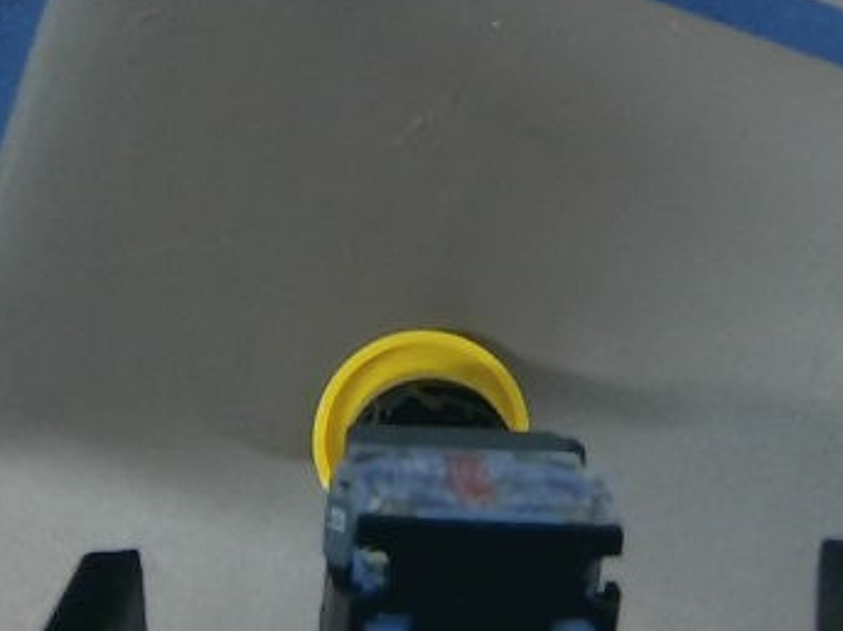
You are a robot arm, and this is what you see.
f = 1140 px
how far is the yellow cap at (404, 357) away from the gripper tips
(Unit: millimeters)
48
